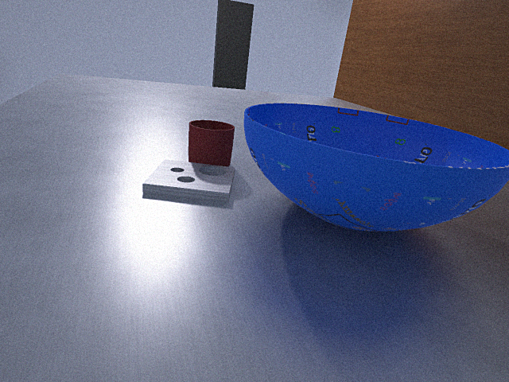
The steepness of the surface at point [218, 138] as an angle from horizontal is 90 degrees.
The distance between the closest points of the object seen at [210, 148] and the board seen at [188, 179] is 0.8 centimeters.
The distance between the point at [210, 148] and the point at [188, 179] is 6.2 centimeters.
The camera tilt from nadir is 68 degrees.
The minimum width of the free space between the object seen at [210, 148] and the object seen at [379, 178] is 4.8 centimeters.
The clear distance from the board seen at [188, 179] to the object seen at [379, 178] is 3.9 centimeters.
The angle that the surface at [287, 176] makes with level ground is 64 degrees.
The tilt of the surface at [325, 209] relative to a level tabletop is 43 degrees.
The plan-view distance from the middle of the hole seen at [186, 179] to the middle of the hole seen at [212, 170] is 4.3 centimeters.
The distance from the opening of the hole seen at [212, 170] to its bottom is 0.7 centimeters.
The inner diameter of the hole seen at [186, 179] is 1.9 centimeters.
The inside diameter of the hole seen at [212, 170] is 3.2 centimeters.
